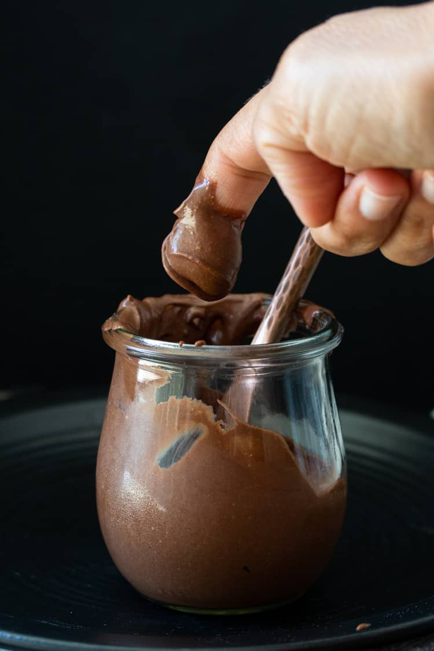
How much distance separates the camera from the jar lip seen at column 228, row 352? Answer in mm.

368 mm

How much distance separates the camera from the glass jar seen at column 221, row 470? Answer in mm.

368 mm

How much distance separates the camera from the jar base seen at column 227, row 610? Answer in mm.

379 mm

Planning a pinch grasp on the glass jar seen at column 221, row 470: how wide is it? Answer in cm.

7.2 cm

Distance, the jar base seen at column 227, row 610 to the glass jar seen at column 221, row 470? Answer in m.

0.041 m

